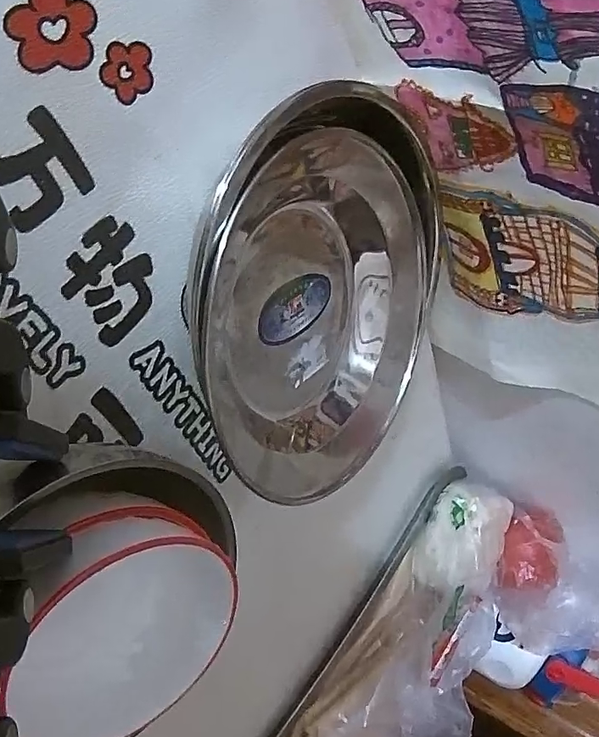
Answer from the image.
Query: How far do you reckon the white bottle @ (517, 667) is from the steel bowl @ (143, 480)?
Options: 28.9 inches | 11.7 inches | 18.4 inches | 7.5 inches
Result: 18.4 inches
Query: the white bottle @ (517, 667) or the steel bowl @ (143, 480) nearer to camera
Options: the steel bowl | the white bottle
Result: the steel bowl
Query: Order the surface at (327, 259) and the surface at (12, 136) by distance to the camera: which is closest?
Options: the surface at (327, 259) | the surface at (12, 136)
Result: the surface at (12, 136)
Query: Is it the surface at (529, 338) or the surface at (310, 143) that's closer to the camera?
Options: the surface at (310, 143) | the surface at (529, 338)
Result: the surface at (310, 143)
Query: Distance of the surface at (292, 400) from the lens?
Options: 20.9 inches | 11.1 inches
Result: 11.1 inches
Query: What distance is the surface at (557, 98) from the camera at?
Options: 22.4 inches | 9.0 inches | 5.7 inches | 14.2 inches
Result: 9.0 inches
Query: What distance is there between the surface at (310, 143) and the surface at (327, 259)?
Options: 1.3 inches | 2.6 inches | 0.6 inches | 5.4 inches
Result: 2.6 inches
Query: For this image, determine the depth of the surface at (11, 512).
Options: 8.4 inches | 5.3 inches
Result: 5.3 inches
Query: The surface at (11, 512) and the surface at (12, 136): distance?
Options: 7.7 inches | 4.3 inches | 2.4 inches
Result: 4.3 inches
